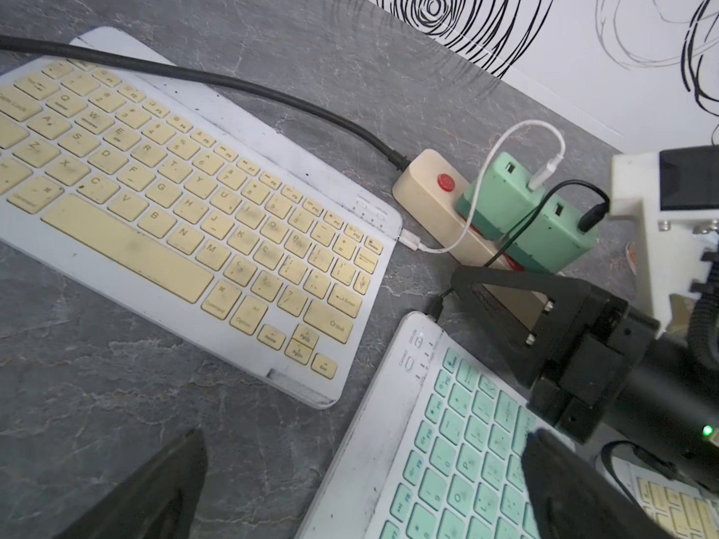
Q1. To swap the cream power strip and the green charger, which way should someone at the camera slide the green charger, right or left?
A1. left

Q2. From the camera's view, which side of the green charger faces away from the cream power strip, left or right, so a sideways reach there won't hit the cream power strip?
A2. right

